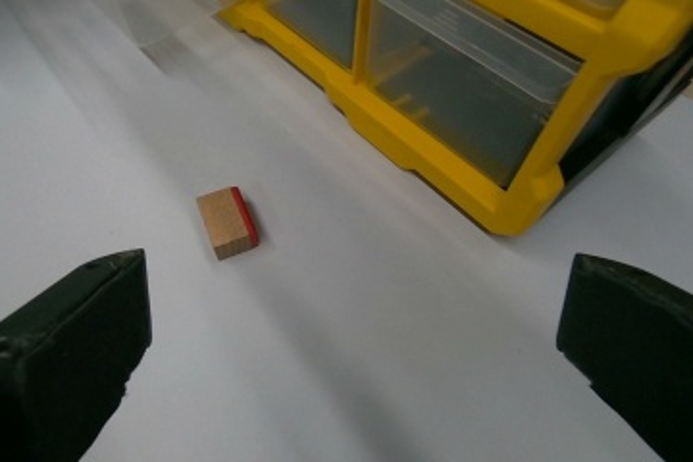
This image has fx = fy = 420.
Sanity check: how long is the small wooden block located at [222, 206] really, in cm? Leave out the unit. 3.7
Would a 5 cm slot accommodate the small wooden block located at [222, 206] widthwise? Answer yes or no. yes
